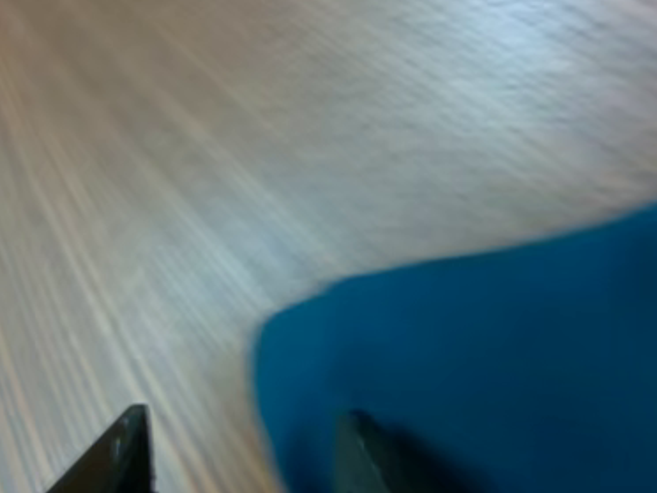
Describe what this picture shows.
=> A blurry close-up shows a dark blue, cloth-like item with a rounded corner on a greyish-brown wood-grain surface, with dark gripper tips at the bottom edge.
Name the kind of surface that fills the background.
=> It is a greyish-brown surface that looks like wood.
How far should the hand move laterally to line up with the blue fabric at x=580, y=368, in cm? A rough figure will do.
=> 5 to the right
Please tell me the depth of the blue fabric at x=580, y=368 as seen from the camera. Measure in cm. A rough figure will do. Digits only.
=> 9
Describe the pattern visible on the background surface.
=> It has streaky, grain-like lines running across it.
